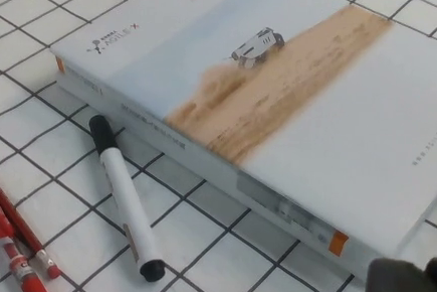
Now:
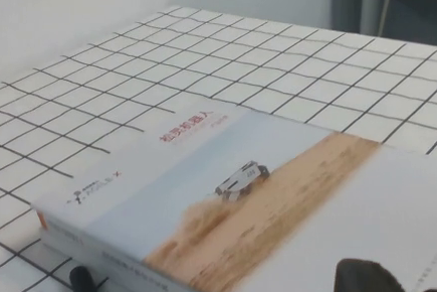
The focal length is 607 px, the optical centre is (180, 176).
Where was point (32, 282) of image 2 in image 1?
[52, 124]
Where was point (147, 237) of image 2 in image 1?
[167, 95]
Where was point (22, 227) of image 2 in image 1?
[37, 67]
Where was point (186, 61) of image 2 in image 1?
out of view
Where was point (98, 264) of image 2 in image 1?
[116, 114]
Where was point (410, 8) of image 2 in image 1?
out of view
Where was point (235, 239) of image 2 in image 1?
[250, 106]
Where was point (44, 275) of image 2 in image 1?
[63, 118]
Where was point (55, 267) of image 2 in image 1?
[73, 112]
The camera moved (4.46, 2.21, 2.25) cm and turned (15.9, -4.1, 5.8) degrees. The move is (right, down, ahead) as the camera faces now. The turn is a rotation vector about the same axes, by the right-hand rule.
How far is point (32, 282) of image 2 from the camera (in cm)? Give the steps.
Same point in image 1: (52, 124)
Lens distortion: small
With the camera's turn undone = (52, 124) rotated by (-15.9, 4.1, -5.8) degrees = (99, 305)
Disparity in x = 99 - 32 = 67 px
Pixels from centre = 99 - 180 = -81 px
Depth = (focal length * move right - pixels from centre * move ahead) / disparity = (607 * 4.46 - (-81) * 2.25) / 67 = (2707.22 - (-182.25)) / 67 = 2889.47 / 67 = 43.1 cm
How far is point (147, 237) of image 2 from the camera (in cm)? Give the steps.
Same point in image 1: (167, 95)
Lens distortion: small
With the camera's turn undone = (167, 95) rotated by (-15.9, 4.1, -5.8) degrees = (211, 264)
Disparity in x = 211 - 147 = 64 px
Pixels from centre = 211 - 180 = 31 px
Depth = (focal length * move right - pixels from centre * move ahead) / disparity = (607 * 4.46 - 31 * 2.25) / 64 = (2707.22 - 69.75) / 64 = 2637.47 / 64 = 41.2 cm
